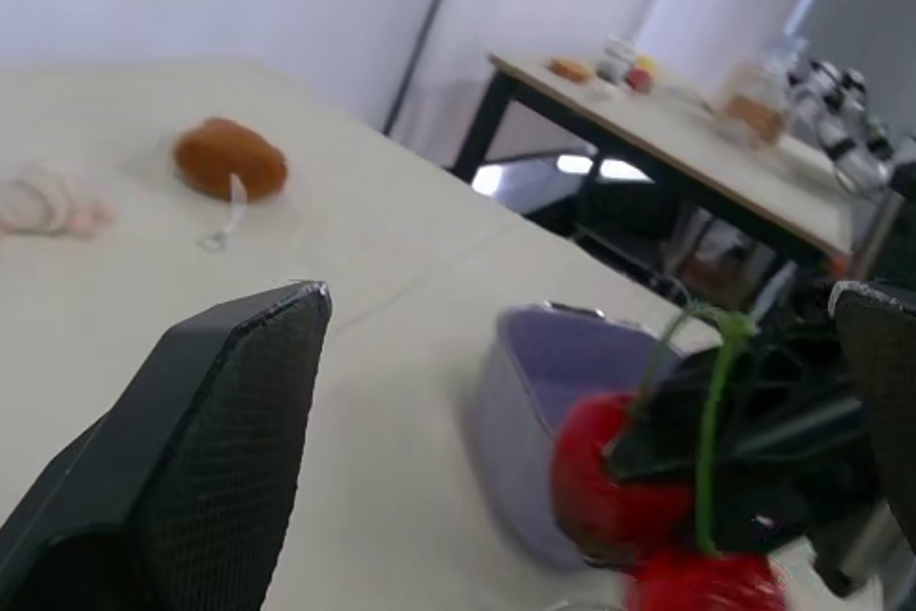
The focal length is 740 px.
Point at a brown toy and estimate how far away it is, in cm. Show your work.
Position in the image: (218, 149)
Endpoints: (180, 138), (279, 188)
Span in pixels = sqrt((279 - 180)^2 + (188 - 138)^2) = 111 px
Actual span ≈ 7.9 cm
Distance = focal length * actual span / span in pixels = 740 * 7.9 / 111 = 52.7 cm
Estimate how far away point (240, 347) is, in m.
0.071
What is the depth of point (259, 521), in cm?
7.8
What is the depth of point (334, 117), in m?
0.813
